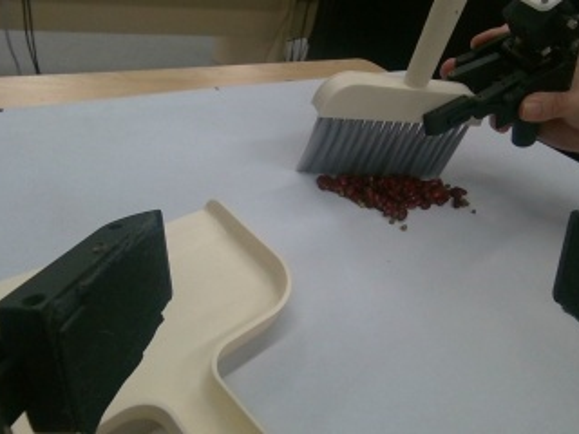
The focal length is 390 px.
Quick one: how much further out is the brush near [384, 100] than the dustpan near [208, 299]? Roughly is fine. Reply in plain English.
Something like 7 centimeters.
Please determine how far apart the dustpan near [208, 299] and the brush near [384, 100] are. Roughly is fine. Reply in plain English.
That's roughly 20 centimeters.
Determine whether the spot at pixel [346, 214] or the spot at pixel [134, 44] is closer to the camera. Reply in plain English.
It looks like the spot at pixel [346, 214] is nearer.
